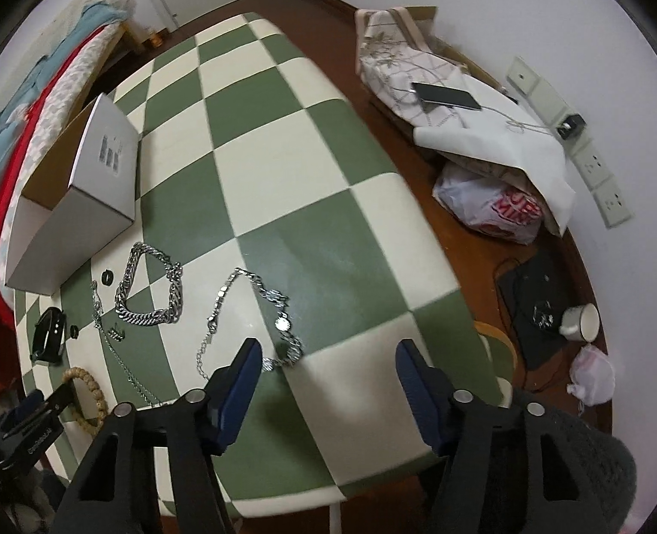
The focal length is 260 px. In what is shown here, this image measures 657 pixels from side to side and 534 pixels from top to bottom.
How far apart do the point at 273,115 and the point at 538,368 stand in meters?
0.749

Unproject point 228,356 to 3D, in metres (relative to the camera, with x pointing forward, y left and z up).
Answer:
(0.140, 0.058, -0.052)

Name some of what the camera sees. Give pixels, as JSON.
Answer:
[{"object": "silver link necklace", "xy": [261, 310]}]

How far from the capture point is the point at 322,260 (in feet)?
0.483

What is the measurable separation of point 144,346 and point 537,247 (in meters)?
0.804

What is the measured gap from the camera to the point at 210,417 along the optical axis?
67 millimetres

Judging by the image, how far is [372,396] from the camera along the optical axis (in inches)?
5.03

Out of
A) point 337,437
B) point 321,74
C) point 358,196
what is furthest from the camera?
point 321,74

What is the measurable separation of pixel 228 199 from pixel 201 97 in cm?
13.8

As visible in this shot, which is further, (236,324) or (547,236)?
(547,236)

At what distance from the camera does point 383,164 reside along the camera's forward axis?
0.519 feet

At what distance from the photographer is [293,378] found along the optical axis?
134 millimetres

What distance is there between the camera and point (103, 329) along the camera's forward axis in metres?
0.154

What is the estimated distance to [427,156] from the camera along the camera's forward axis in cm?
63.5

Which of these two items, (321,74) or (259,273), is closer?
(259,273)

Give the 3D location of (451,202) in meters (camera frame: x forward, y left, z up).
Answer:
(0.549, -0.282, 0.150)

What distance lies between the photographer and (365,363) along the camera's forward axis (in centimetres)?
13.2

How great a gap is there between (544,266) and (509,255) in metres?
0.120
